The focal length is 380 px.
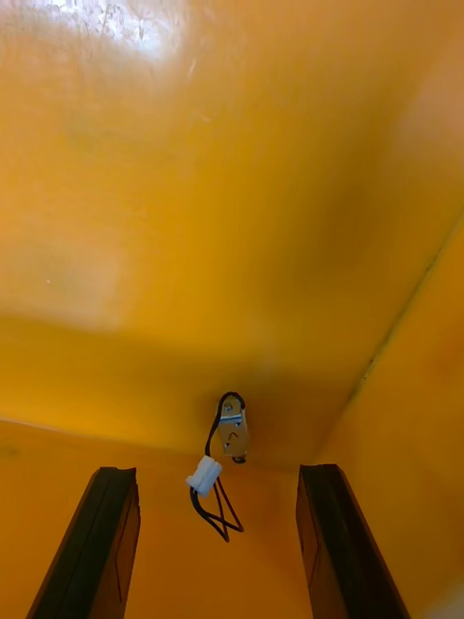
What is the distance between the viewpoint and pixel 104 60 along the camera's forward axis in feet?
0.309

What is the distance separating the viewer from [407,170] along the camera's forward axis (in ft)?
0.358

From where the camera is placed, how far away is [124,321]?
0.131 metres

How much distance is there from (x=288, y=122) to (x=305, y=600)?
156 mm

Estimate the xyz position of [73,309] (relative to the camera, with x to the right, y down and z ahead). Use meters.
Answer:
(-0.050, 0.003, 0.129)

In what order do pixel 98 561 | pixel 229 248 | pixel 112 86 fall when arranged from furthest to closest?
pixel 229 248 → pixel 112 86 → pixel 98 561

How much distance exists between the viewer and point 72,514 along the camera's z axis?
0.134 m

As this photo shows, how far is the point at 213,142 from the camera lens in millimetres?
104

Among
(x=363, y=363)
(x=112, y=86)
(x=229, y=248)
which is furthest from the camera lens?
(x=363, y=363)

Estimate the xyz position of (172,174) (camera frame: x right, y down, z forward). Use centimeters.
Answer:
(-1.4, -3.6, 10.8)

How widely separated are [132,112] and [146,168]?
1.5 centimetres

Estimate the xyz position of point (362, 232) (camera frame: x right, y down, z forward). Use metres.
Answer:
(0.043, -0.021, 0.118)

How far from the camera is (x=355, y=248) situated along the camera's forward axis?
120mm

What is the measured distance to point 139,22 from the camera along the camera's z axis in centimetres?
9.1

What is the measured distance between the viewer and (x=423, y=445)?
112 millimetres

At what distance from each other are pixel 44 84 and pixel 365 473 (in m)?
0.157

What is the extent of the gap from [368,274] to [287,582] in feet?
0.369

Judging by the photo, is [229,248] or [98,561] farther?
[229,248]

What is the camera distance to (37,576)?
0.378 ft

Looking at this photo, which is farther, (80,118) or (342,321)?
(342,321)

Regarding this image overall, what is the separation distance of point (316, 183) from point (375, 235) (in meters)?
0.026

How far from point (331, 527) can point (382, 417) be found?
0.063 m

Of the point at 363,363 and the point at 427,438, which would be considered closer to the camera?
the point at 427,438
